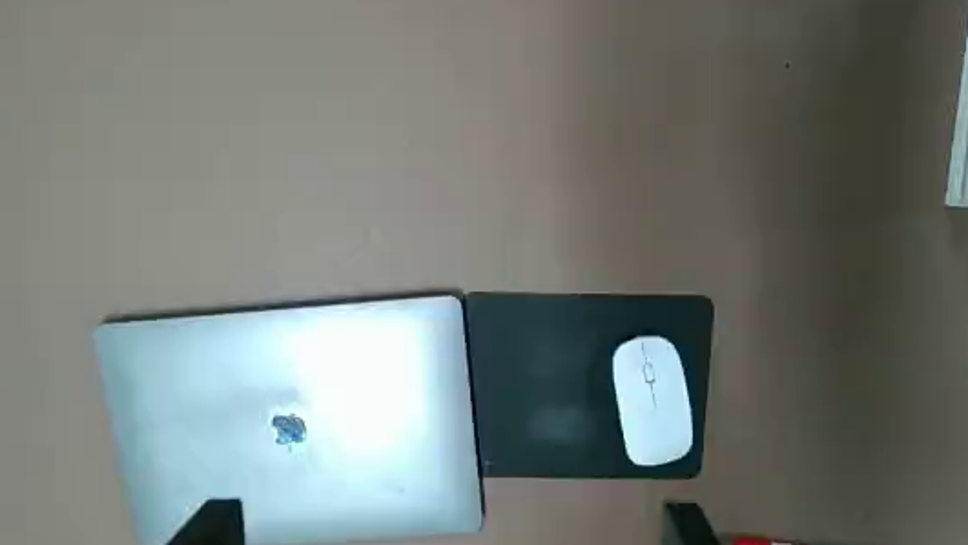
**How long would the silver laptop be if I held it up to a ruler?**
0.304 metres

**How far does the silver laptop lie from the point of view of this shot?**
0.591 metres

